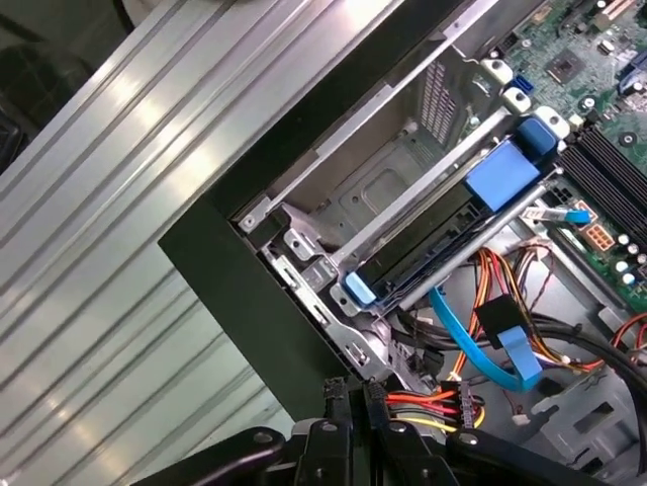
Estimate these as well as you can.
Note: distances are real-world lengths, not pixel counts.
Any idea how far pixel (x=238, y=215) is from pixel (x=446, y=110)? Close to 0.155 m.
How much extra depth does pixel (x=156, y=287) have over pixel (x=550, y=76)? It's 0.080 m farther away.
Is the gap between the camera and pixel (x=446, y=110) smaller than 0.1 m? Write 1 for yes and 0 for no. 0
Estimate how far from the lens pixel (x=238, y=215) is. Approximately 0.192 m.
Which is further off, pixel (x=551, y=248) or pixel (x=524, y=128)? I think pixel (x=551, y=248).
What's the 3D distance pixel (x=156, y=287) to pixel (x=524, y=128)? It's about 0.342 m.
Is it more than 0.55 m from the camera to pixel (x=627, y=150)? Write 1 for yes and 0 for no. 0
